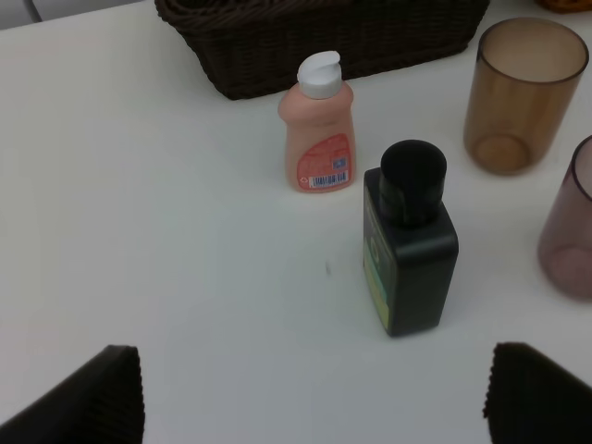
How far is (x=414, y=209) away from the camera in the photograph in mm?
277

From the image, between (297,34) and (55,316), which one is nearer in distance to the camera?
(55,316)

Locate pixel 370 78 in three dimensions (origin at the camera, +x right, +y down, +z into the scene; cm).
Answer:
(7.0, -13.3, 52.9)

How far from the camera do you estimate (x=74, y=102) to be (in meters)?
0.532

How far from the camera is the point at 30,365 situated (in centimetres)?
38.3

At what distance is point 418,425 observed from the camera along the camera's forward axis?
1.131 feet

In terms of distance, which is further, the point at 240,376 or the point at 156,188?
the point at 156,188

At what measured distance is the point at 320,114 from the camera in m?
0.384

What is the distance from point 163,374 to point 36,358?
3.53 inches

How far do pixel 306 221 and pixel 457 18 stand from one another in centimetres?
22.8

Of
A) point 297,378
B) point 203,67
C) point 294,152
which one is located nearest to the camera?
point 297,378

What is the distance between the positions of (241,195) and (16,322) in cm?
18.8

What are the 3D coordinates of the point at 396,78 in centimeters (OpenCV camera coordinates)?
(9.4, -13.2, 52.7)

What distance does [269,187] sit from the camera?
46.1 centimetres

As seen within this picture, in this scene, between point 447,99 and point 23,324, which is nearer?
point 23,324

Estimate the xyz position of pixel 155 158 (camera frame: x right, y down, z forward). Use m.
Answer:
(-0.121, -0.053, 0.486)

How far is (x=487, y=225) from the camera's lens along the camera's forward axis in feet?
1.397

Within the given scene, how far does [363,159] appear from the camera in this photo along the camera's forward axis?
0.474 meters

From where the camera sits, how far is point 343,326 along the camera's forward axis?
1.264ft

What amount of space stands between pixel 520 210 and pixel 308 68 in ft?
0.647

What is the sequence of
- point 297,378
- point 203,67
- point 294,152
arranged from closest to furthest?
point 297,378, point 294,152, point 203,67

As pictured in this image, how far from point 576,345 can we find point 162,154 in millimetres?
349

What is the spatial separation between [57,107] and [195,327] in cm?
27.2
